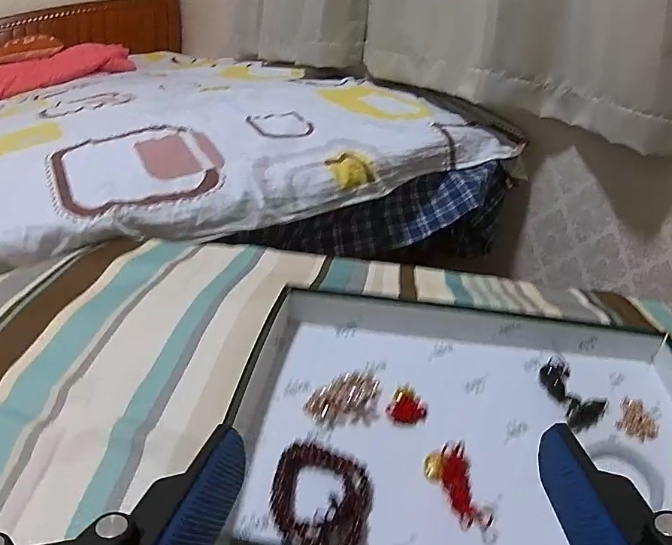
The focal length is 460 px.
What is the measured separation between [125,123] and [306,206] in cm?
39.5

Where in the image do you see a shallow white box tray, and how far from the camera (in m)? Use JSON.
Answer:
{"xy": [469, 320], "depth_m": 0.348}

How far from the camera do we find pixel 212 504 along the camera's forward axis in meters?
0.087

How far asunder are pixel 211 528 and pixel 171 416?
0.692 ft

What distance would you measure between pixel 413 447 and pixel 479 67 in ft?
2.802

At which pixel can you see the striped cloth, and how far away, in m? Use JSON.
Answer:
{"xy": [18, 429], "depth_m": 0.246}

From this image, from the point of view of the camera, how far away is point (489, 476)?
245mm

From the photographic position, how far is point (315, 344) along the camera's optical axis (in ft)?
1.143

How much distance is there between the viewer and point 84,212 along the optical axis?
20.51 inches

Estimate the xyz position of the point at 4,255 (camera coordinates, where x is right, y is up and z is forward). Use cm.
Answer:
(-39.0, 2.9, 43.9)

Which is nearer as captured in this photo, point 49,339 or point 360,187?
point 49,339

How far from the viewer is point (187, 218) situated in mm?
591

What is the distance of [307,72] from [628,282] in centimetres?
109.6

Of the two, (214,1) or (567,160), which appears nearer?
(567,160)

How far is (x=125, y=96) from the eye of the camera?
3.484ft

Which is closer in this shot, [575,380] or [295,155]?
[575,380]

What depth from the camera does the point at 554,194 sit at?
954 millimetres

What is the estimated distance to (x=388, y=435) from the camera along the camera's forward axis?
27.4 centimetres

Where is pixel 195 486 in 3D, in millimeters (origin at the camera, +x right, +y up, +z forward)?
(-29, -42, 83)

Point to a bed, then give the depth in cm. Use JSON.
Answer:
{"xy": [131, 159], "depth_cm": 62.9}

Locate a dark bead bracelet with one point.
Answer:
(322, 497)
